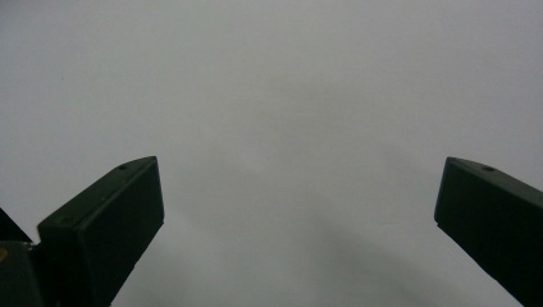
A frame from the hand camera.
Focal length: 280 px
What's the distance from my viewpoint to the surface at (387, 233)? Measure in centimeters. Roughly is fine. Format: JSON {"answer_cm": 14}
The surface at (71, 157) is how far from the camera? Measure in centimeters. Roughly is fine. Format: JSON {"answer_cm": 18}
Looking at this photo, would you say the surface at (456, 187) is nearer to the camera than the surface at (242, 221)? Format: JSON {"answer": true}
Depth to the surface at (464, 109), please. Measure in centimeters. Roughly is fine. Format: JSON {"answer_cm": 17}
